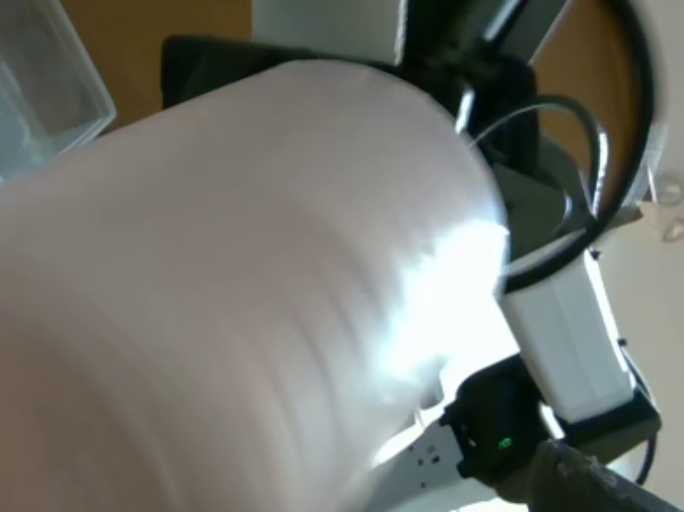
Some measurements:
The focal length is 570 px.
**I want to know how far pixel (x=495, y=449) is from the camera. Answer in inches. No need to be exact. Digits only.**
18

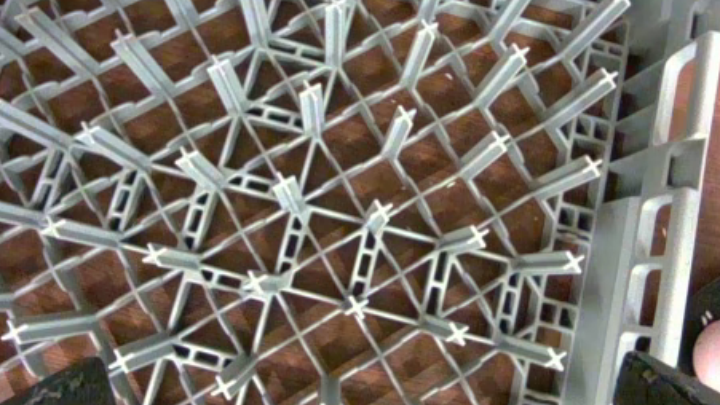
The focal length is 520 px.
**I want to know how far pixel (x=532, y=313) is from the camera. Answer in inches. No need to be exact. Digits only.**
14

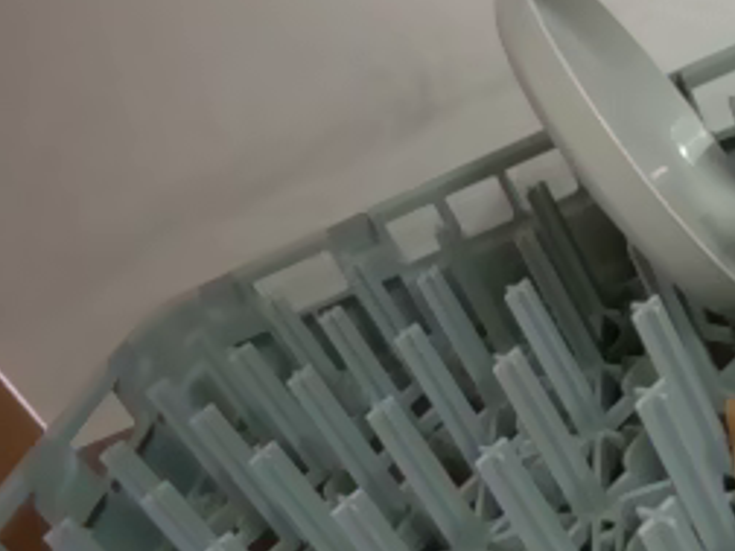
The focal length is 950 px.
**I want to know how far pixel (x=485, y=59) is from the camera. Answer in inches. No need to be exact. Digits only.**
23

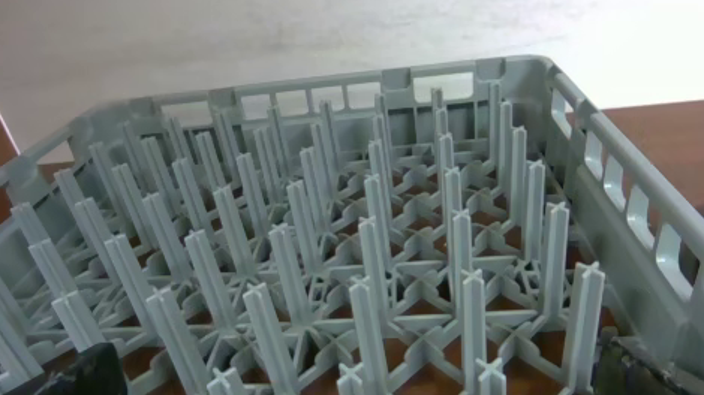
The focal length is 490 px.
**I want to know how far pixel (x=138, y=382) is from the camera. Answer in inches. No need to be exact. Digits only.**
12

